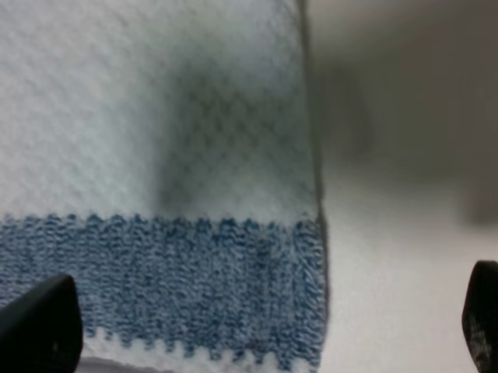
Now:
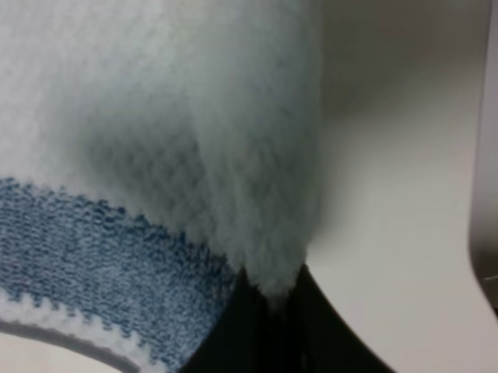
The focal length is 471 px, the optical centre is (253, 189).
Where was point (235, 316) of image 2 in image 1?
on the gripper
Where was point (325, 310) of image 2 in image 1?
on the gripper
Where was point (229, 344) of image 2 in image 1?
on the gripper
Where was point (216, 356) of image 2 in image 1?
on the gripper
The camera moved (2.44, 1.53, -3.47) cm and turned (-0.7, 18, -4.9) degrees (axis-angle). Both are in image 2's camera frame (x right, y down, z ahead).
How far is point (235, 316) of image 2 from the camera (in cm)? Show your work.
In image 1: it moves with the camera, so can't triangulate
Estimated depth ≈ 9.7 cm
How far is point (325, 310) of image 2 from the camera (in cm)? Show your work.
In image 1: it moves with the camera, so can't triangulate
Estimated depth ≈ 9.8 cm
